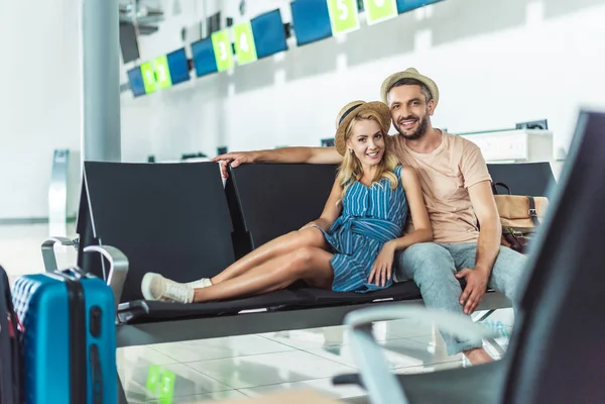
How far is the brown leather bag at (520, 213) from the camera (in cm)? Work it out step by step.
Opposite edges: (493, 182), (523, 252)
Actual size ≈ 34.4 cm
Apparent size = √((523 - 493)² + (252 - 182)²) = 76 px
Focal length ≈ 730 px
Depth = focal length × actual size / apparent size = 730 × 34.4 / 76 = 330.4 cm
